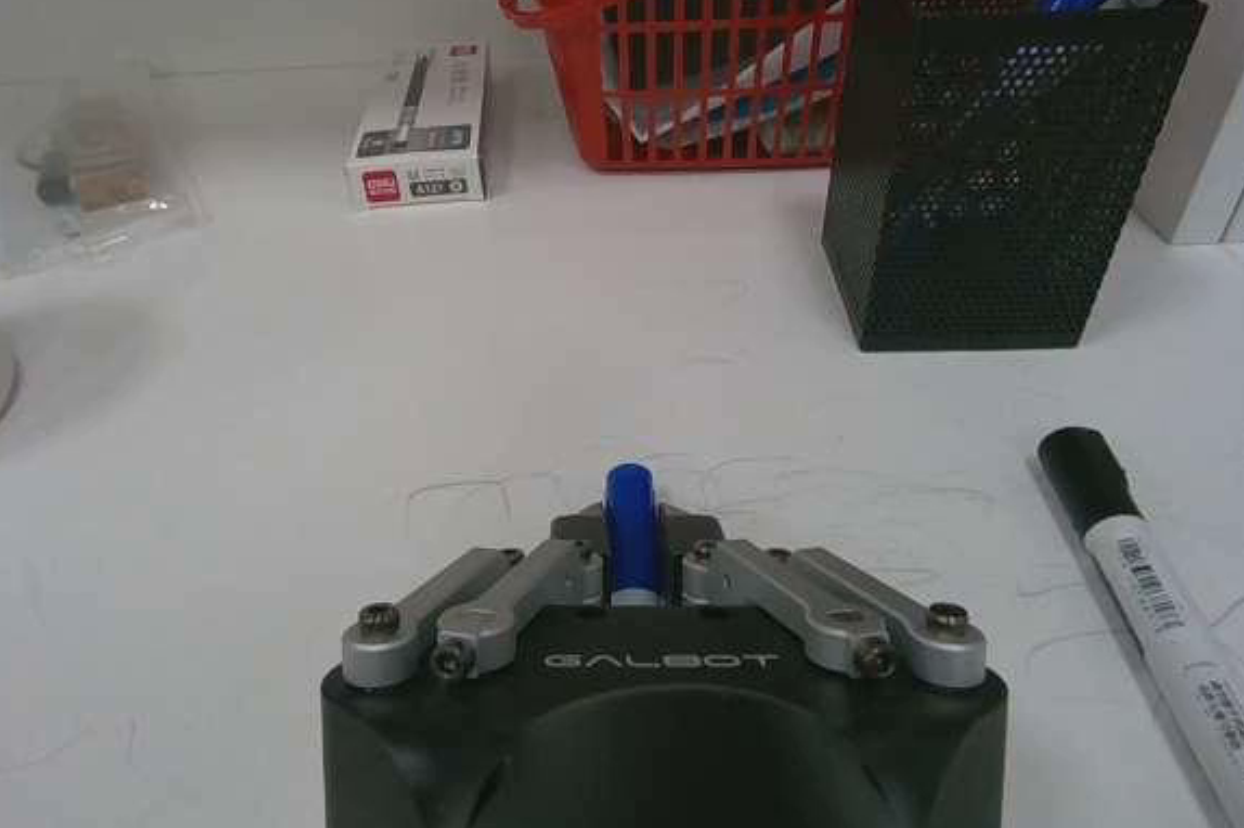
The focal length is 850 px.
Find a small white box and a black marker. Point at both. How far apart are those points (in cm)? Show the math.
Small white box: pixel (423, 128), depth ≈ 38.5 cm
Black marker: pixel (1171, 610), depth ≈ 18.4 cm
Gap across the image ≈ 25.5 cm
Depth gap = 38.5 - 18.4 = 20.1 cm
Straight-line distance = √(gap across the image² + depth gap²) = √(25.5² + 20.1²) = 32.5 cm
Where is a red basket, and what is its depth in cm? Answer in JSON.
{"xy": [709, 18], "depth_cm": 32.7}
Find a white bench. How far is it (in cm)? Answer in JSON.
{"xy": [232, 525], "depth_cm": 23.6}
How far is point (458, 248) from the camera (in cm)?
34.6
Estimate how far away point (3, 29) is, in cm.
51.2
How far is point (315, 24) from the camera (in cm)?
50.8
